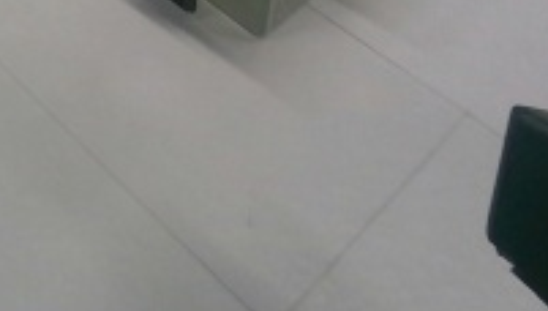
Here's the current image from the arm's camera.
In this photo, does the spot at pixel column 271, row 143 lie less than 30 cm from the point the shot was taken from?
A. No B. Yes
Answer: B
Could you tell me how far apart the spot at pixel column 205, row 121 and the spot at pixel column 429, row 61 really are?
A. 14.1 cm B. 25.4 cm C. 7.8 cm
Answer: C
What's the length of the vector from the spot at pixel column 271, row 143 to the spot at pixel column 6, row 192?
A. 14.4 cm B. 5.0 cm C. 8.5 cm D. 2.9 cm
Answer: C
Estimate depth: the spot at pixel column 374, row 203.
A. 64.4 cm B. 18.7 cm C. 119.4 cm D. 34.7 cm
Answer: B
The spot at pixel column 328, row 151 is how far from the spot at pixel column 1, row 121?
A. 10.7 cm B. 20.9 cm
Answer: A
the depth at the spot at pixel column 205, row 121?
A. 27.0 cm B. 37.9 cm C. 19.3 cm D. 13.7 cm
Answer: C
